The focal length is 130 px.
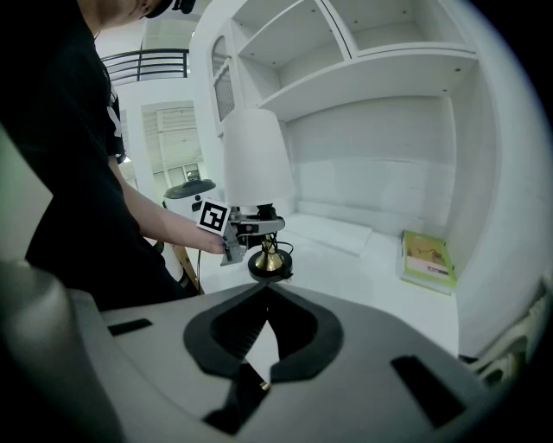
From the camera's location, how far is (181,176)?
3332 mm

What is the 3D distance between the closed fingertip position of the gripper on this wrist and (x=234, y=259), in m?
0.216

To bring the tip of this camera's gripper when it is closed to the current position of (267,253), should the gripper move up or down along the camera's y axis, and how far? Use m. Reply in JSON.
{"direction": "down", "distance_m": 0.036}

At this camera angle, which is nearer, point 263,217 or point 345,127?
point 263,217

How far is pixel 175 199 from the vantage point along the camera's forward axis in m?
0.947

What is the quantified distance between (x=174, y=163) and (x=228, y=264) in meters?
4.262

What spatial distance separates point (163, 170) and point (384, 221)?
4.626 m

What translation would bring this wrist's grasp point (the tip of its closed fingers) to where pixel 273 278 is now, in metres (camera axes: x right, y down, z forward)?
(0.005, 0.101, 0.219)

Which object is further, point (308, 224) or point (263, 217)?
point (308, 224)

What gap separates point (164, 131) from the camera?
6.687ft

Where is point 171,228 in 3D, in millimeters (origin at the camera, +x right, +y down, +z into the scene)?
(-235, 21, 254)

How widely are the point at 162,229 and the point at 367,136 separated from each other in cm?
70.1

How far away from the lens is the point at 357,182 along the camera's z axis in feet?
1.540

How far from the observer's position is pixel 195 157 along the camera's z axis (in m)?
3.367

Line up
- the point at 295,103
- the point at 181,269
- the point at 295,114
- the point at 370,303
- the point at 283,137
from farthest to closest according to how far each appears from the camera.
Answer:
the point at 181,269, the point at 283,137, the point at 295,114, the point at 295,103, the point at 370,303

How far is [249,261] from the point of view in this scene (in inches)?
14.69

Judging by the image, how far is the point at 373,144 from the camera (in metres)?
0.371

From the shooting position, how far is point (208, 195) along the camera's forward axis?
3.724 ft

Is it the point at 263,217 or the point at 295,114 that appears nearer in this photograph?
the point at 263,217

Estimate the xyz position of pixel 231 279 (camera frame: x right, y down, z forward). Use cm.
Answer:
(-12.7, 17.7, 35.4)

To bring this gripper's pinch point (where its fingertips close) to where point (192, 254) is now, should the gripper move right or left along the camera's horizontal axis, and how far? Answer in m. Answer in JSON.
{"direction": "left", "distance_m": 0.345}

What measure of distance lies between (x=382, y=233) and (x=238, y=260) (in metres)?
0.525

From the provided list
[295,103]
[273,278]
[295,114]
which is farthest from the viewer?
[295,114]

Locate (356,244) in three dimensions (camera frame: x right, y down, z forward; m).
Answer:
(0.278, 0.084, 0.396)

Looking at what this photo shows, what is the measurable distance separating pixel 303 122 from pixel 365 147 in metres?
0.309

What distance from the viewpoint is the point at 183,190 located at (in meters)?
0.972

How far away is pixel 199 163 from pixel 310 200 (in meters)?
4.107
